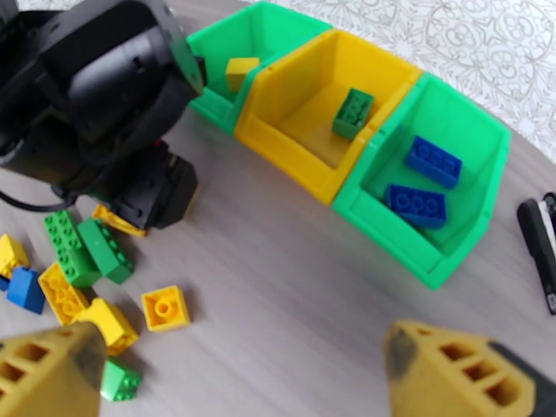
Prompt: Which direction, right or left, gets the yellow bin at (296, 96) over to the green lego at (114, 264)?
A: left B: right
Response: A

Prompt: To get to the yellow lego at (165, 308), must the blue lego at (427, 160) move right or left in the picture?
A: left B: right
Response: A

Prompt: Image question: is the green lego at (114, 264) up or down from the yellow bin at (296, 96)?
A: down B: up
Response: A

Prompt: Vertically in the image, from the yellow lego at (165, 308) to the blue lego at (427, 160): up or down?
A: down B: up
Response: B

